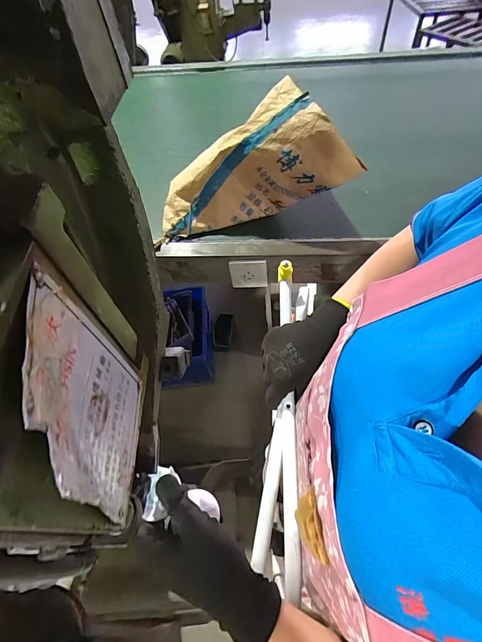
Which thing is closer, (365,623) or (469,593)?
(469,593)

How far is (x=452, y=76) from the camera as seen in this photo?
51.22 inches

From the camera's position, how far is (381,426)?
7.93 inches

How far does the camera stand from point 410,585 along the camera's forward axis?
6.54 inches

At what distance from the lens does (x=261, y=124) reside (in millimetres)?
741

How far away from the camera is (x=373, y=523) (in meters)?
0.190

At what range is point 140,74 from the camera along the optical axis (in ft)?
4.502

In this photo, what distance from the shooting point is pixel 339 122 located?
1.372 m

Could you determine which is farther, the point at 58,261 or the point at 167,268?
the point at 167,268

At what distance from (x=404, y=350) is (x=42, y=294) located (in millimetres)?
199

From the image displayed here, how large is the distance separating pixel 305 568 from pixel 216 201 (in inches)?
28.54

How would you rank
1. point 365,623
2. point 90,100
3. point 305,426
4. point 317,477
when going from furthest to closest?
point 305,426, point 317,477, point 365,623, point 90,100

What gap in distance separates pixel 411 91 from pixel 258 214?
3.357 ft

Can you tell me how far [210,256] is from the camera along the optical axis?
0.801 m

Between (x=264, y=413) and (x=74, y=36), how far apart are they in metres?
1.478

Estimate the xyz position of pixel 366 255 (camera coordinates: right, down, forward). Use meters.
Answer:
(0.289, -0.150, 0.764)

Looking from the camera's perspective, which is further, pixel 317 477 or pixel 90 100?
pixel 317 477

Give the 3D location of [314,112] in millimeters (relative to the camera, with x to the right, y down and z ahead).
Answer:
(149, -420, 660)

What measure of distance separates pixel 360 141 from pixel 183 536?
5.125 ft

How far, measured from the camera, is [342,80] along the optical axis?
1264 millimetres

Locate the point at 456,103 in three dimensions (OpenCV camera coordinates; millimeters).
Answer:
(899, -906, 1353)

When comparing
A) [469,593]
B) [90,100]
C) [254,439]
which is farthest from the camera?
[254,439]

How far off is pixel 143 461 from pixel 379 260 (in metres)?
0.351
